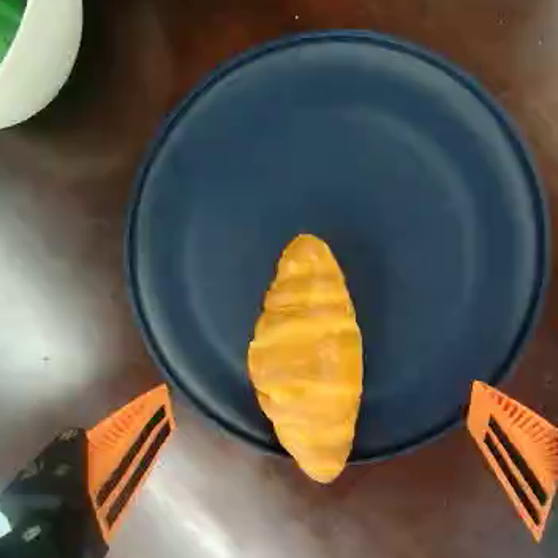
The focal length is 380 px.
Side to side, the width of the golden croissant at (307, 343) is about 6.3 cm.
In real life, the golden croissant at (307, 343) is about 13.7 cm long.
The camera is separated from the golden croissant at (307, 343) by 20.2 cm.
In this image, the depth of the round dark plate at (353, 138) is roughly 22.9 cm.
